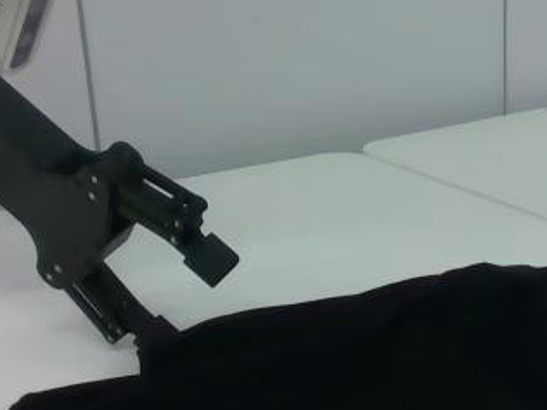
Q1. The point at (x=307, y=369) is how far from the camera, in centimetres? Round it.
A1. 47 cm, roughly.

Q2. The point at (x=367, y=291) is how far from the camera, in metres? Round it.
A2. The point at (x=367, y=291) sits about 0.57 m away.

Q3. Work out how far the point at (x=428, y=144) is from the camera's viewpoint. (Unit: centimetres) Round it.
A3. 89 cm from the camera.

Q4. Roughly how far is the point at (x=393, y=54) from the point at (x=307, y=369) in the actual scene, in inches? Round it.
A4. Close to 20 in.

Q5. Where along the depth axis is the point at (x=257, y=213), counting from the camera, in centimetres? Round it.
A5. That's 72 cm.

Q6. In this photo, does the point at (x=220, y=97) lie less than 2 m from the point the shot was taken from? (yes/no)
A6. Yes.

